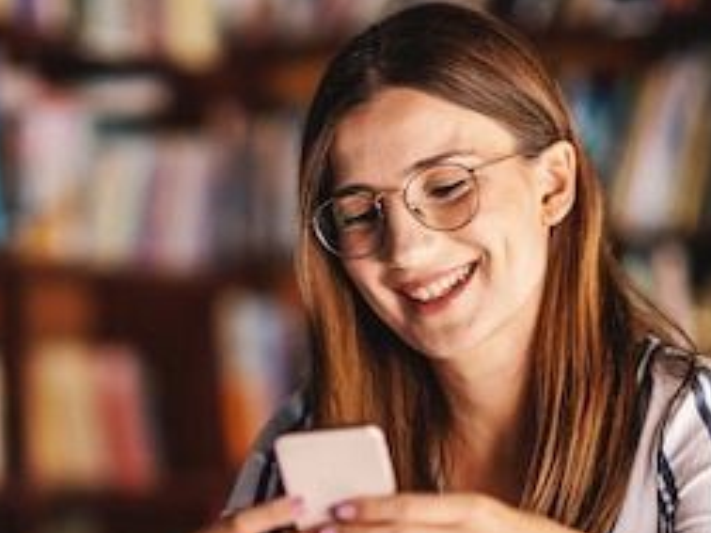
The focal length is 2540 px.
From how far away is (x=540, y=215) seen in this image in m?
2.08

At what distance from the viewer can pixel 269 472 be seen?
214 cm

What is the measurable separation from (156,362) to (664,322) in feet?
8.45

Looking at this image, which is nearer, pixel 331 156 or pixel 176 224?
pixel 331 156

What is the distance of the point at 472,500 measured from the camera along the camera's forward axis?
1597 mm

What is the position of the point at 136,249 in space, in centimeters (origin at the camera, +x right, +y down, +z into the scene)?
(-38, -3, 444)

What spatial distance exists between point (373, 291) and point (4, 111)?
213 cm

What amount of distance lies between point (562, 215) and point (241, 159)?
2.49m

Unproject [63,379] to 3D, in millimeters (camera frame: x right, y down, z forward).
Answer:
(-495, 191, 4289)

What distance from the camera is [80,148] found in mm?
4338

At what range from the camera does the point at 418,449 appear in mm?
2142

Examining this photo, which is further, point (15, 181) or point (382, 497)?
point (15, 181)

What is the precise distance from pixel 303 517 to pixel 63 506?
2840 millimetres

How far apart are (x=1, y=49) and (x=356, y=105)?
7.22ft

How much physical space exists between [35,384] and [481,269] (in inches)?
90.6

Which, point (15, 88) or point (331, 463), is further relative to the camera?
point (15, 88)

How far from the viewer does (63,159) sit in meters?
4.28

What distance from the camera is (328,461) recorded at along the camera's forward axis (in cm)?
157

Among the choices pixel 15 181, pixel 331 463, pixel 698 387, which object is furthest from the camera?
pixel 15 181

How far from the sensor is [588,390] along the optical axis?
2.02 m

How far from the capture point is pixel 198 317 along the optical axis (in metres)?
4.61

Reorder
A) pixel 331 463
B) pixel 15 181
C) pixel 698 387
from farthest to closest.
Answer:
pixel 15 181 > pixel 698 387 > pixel 331 463

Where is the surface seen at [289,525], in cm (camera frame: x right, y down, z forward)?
(-4, 17, 165)
